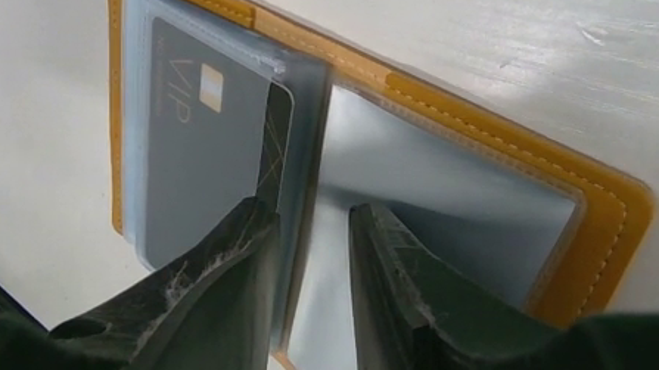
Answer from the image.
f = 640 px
[request] Using clock directions with 12 straight ahead, is the thin credit card at (217,133) nearer 9 o'clock or 3 o'clock for someone behind the camera facing the same way?
[reply] 9 o'clock
[request] If you cut the picture in two and binned the half with the thin credit card at (217,133), which half, right or left, did you bin?
[reply] left
